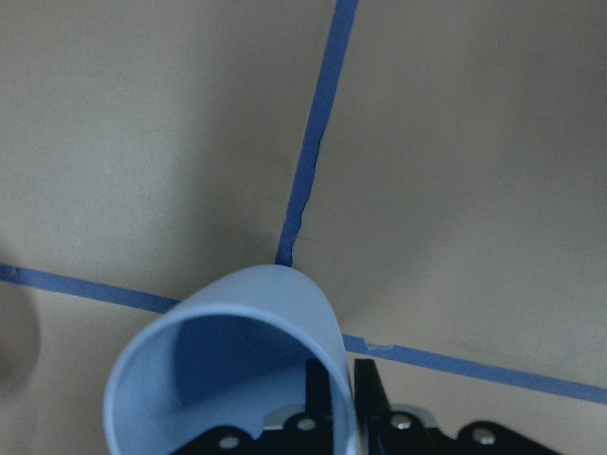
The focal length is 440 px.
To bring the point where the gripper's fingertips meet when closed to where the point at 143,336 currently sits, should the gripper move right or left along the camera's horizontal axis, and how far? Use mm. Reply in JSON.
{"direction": "left", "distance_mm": 71}

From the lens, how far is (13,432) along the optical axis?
259 millimetres

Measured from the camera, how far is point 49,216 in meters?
0.23

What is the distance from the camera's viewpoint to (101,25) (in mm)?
208

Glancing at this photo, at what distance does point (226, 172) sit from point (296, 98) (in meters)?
0.05

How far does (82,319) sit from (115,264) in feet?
0.13

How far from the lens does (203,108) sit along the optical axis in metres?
0.22

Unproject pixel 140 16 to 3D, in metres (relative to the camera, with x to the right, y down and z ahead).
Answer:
(-0.078, -0.100, 0.207)

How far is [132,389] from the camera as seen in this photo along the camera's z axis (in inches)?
6.52

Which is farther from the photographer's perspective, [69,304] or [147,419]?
[69,304]

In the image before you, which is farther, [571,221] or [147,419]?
[571,221]

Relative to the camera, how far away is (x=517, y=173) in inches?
8.91

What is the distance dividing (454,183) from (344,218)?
0.06m

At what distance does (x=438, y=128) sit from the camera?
0.22 meters

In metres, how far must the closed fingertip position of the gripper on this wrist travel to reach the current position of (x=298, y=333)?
0.03

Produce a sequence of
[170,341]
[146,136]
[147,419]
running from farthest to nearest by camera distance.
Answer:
1. [146,136]
2. [170,341]
3. [147,419]

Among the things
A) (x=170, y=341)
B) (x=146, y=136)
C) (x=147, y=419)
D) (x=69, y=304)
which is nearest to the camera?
(x=147, y=419)

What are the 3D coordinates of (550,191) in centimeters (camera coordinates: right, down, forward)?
(12.7, -2.0, 22.9)

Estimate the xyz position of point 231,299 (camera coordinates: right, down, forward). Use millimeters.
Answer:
(-29, 27, 171)

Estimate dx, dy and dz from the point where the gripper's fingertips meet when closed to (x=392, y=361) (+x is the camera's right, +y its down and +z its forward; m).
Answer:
(0.037, 0.018, 0.090)

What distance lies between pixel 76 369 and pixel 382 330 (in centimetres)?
17.5

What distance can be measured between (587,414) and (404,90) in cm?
22.0

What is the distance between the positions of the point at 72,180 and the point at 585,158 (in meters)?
0.26

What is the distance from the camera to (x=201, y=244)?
23.3 centimetres

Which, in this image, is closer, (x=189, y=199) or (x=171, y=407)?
(x=171, y=407)

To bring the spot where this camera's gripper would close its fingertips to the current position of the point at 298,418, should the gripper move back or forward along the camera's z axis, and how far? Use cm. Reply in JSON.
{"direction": "back", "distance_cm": 4.5}

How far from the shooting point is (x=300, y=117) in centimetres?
21.9
